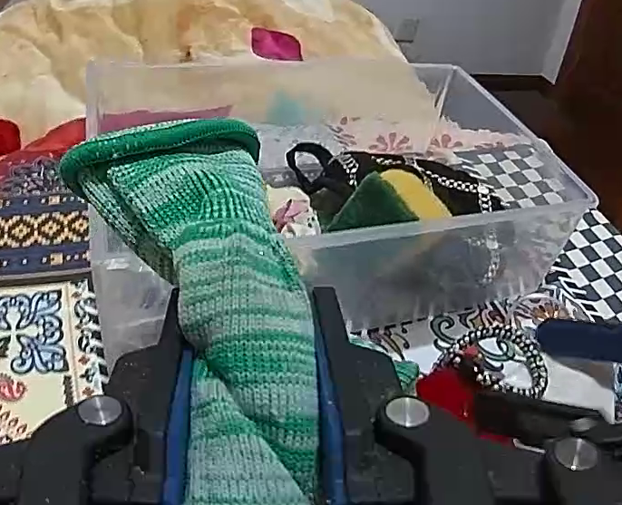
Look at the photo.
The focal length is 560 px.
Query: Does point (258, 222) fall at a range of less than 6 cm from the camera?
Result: No.
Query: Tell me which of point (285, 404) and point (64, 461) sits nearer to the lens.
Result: Point (64, 461).
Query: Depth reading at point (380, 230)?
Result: 23 cm.
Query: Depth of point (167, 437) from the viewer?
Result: 8 cm.
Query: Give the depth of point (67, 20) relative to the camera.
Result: 71 cm.
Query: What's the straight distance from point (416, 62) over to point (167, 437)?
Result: 214 cm.
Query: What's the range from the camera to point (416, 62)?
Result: 204 cm.
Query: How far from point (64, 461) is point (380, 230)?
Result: 18 cm.
